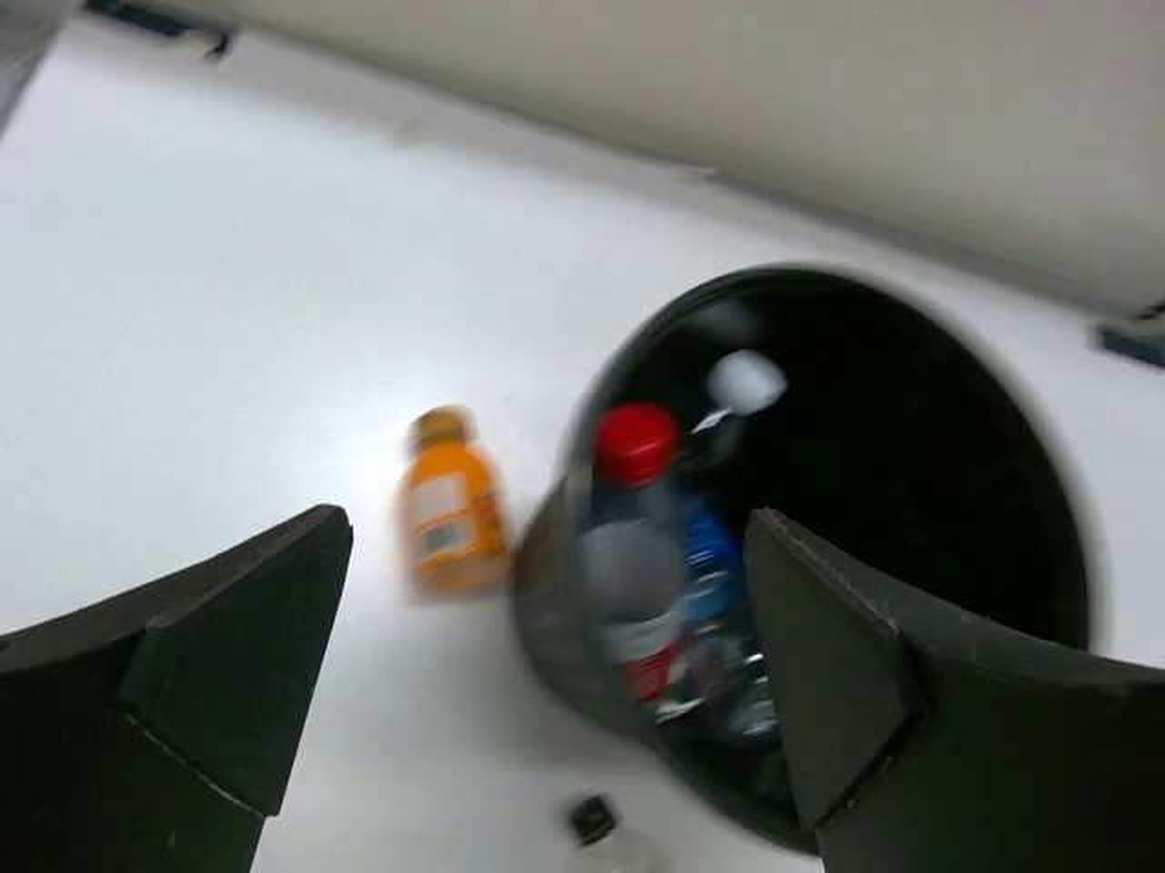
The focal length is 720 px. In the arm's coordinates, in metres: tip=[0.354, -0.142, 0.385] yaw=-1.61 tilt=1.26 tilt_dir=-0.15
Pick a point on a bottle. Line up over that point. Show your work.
Bottle: at (450, 490)
Spot straight below the gripper: (392, 647)
Error right in the picture ≈ 0.021 m
Error up in the picture ≈ 0.091 m
Picture right, in the arm's axes = (cos(yaw), sin(yaw)) = (cos(-1.61), sin(-1.61)) = (-0.039, -0.999)
Picture up, in the arm's axes = (-sin(yaw), cos(yaw)) = (0.999, -0.039)
Move = error right × picture right + error up × picture up = 0.021 × (-0.039, -0.999) + 0.091 × (0.999, -0.039) = (0.090, -0.025) m
Target = tip + move = (0.354, -0.142) + (0.090, -0.025) = (0.444, -0.167) m
Distance to move = √(0.090² + (-0.025)²) = 0.093 m
Lined up before moving (within 0.02 m)? 0.093 ≥ 0.02, so no
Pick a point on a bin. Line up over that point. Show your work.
Bin: at (896, 450)
Spot straight below the gripper: (392, 647)
Error right in the picture ≈ 0.234 m
Error up in the picture ≈ 0.092 m
Picture right, in the arm's axes = (cos(yaw), sin(yaw)) = (cos(-1.61), sin(-1.61)) = (-0.039, -0.999)
Picture up, in the arm's axes = (-sin(yaw), cos(yaw)) = (0.999, -0.039)
Move = error right × picture right + error up × picture up = 0.234 × (-0.039, -0.999) + 0.092 × (0.999, -0.039) = (0.083, -0.237) m
Target = tip + move = (0.354, -0.142) + (0.083, -0.237) = (0.437, -0.379) m
Distance to move = √(0.083² + (-0.237)²) = 0.251 m
Lined up before moving (within 0.02 m)? 0.251 ≥ 0.02, so no
